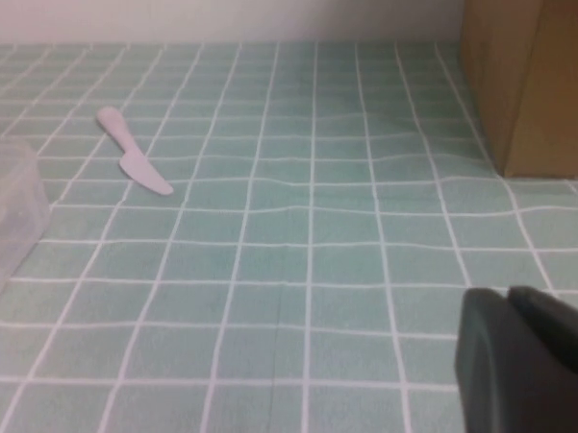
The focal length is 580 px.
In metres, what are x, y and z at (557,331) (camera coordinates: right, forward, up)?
(0.043, 0.094, -0.019)

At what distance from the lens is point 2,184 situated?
34.2 centimetres

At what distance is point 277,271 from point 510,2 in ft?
0.884

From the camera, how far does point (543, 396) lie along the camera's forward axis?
2.86 inches

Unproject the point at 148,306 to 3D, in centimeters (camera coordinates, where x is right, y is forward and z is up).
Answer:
(-8.1, 33.6, -5.3)

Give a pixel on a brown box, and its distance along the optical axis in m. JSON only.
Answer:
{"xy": [533, 68], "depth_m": 0.387}

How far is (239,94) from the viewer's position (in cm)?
58.2

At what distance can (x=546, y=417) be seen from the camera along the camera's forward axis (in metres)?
0.067

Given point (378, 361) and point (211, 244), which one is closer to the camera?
point (378, 361)

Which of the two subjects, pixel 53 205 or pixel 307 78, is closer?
pixel 53 205

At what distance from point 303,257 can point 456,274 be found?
0.093 metres

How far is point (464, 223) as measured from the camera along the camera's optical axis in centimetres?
39.2

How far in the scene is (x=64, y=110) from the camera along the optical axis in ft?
1.855

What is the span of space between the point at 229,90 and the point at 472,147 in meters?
0.250

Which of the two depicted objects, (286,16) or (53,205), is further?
(286,16)

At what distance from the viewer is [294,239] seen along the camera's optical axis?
0.383 meters

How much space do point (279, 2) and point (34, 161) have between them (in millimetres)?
416

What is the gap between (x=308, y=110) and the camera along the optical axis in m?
0.545
